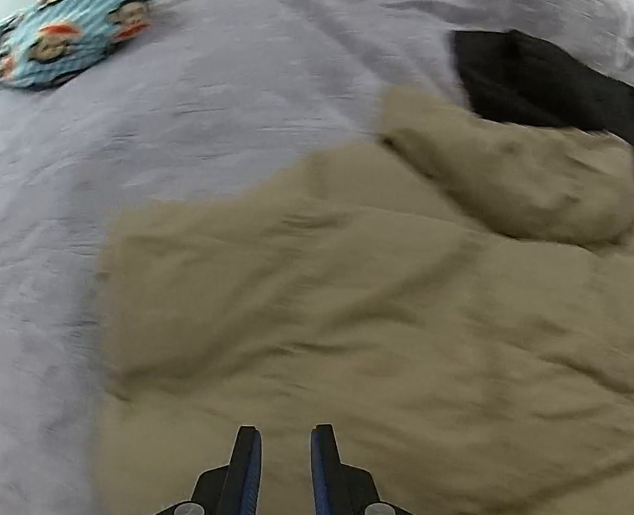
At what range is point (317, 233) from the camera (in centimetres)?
20.0

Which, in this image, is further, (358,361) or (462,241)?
(462,241)

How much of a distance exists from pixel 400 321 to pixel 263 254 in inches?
2.87

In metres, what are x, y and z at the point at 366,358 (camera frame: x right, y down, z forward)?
(0.022, 0.044, 0.168)

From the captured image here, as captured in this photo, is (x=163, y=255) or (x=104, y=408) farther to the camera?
(x=163, y=255)

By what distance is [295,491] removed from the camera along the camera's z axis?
5.22 inches

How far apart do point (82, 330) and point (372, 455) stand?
0.585ft

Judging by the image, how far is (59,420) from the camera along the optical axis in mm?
166

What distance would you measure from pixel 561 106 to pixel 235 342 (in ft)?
1.435

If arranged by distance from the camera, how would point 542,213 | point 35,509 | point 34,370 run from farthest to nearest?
point 542,213, point 34,370, point 35,509

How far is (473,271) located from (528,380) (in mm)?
66

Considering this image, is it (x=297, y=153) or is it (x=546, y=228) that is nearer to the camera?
(x=546, y=228)

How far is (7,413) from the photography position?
16.5cm

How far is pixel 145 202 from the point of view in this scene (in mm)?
267

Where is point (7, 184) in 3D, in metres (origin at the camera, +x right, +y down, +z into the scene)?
(-0.293, -0.089, 0.288)

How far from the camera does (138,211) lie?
202 millimetres

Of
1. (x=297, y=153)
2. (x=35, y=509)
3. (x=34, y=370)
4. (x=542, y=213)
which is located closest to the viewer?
(x=35, y=509)

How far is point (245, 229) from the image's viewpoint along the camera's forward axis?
19.5 cm

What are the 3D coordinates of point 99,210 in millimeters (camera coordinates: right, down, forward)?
(-160, -41, 260)

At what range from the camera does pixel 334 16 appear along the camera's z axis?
52.0 cm

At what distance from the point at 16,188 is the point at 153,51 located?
0.289 meters

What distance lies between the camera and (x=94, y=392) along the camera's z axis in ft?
0.588

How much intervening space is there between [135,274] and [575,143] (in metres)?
0.347
